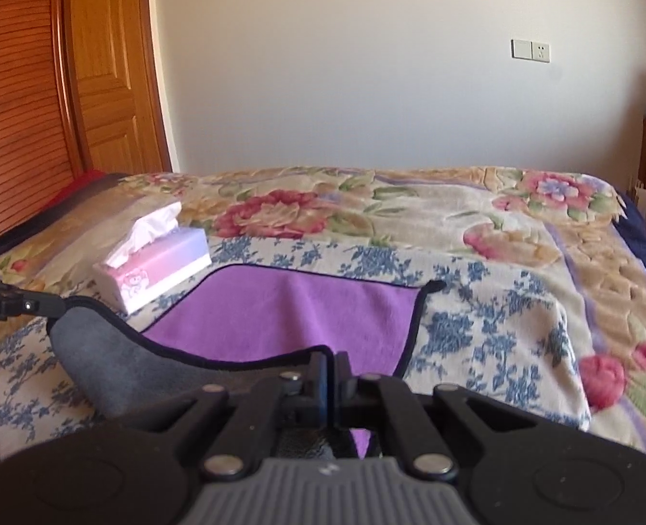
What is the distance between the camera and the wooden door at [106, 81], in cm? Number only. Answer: 139.5
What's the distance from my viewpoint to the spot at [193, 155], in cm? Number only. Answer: 193.1
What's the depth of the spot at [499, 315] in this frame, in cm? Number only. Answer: 33.7
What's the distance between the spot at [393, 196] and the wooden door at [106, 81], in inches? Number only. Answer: 63.7
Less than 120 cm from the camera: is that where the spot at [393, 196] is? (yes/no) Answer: yes
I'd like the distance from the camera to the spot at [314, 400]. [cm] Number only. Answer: 9.1
